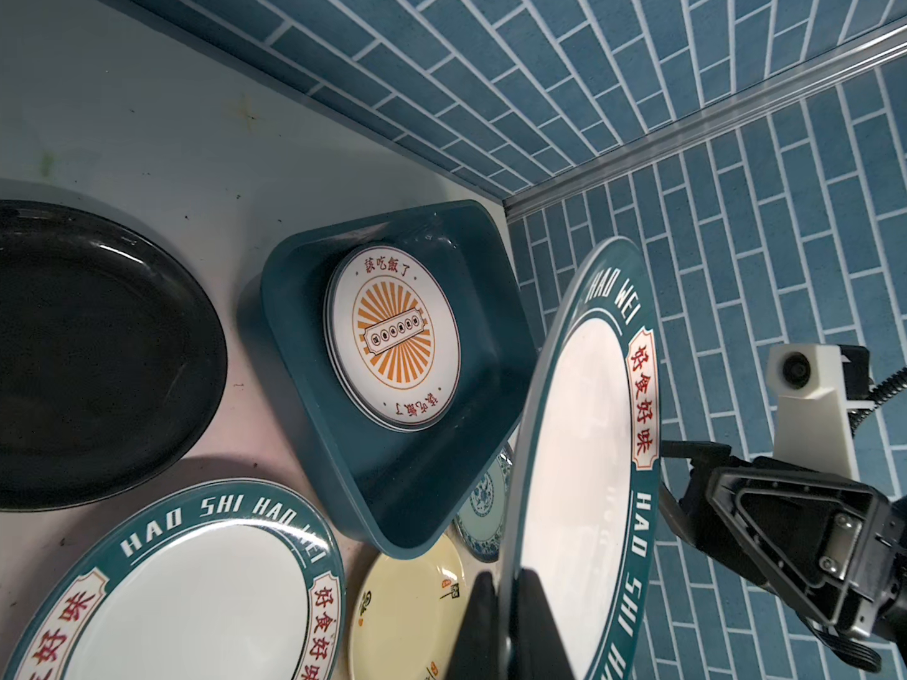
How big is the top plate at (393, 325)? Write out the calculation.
True size ≈ 17.4 cm
Edge pixels: (378, 245), (407, 430)
Size in pixels = √((407 − 378)² + (430 − 245)²) = 187 px
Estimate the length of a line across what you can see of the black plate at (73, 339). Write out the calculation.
True size ≈ 14.8 cm
Edge pixels: (74, 209), (74, 504)
Size in pixels = 504 − 209 = 295 px
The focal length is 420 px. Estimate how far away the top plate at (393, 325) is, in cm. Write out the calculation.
Depth = focal length × true size / size in pixels = 420 × 17.4 / 187 = 39.1 cm
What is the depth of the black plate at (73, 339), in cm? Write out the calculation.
Depth = focal length × true size / size in pixels = 420 × 14.8 / 295 = 21.1 cm
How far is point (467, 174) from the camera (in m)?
0.67
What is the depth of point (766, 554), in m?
0.20
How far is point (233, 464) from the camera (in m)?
0.29
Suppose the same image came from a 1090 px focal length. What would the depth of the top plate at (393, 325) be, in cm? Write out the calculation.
Depth = focal length × true size / size in pixels = 1090 × 17.4 / 187 = 101.4 cm
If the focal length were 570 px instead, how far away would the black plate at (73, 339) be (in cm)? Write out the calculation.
Depth = focal length × true size / size in pixels = 570 × 14.8 / 295 = 28.6 cm
